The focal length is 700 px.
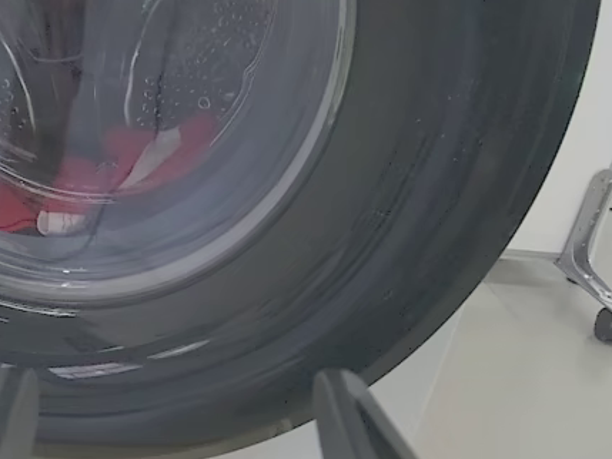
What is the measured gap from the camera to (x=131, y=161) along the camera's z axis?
0.429 meters

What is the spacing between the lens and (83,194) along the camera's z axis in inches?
16.89

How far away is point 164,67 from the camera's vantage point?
1.350 ft

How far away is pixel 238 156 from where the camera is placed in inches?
16.75

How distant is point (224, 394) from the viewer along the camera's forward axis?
14.74 inches

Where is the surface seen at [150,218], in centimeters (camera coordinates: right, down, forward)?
(-9.7, -0.5, 43.0)

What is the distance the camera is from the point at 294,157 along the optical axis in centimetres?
41.3

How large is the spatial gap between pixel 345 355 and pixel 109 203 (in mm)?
178

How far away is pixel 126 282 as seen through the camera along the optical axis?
400 mm

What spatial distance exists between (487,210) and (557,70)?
0.064m

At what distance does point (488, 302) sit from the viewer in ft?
3.842

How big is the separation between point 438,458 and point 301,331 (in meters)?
0.463

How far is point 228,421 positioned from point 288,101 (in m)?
0.183

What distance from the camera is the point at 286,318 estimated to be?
40.1 centimetres

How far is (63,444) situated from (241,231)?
0.515 feet

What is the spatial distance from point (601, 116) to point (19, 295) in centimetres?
97.2

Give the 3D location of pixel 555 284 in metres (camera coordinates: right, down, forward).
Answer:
(0.426, 0.102, 1.295)

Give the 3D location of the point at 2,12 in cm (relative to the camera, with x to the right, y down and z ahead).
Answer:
(-17.0, -12.2, 37.8)
